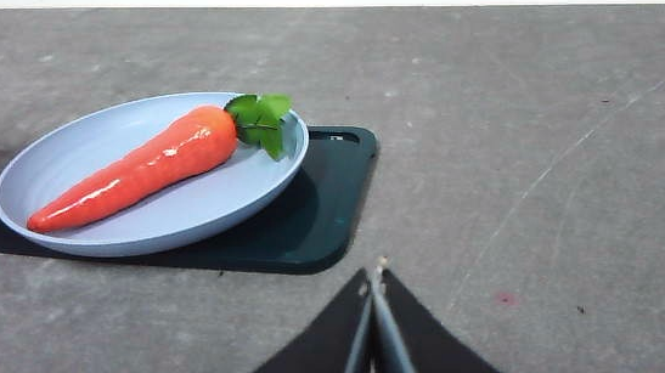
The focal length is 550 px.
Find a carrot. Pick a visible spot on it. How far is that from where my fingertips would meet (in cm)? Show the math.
Where the fingertips would meet: pixel (377, 308), depth ≈ 12.3 cm
Carrot: pixel (197, 142), depth ≈ 36.9 cm
Ahead = object depth - fingertip depth = 36.9 - 12.3 = 24.6 cm
Right of the fingertips ≈ -11.9 cm
Down from the fingertips ≈ -5.3 cm
Total distance = √(ahead² + right² + down²) = √(24.6² + (-11.9)² + (-5.3)²) = 27.8 cm
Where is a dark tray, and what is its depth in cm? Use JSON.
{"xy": [299, 236], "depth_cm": 32.9}
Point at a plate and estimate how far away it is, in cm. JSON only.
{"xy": [206, 203], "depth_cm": 35.8}
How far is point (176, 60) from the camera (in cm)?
60.4
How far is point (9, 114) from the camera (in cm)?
50.4
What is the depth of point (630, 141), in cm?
41.2
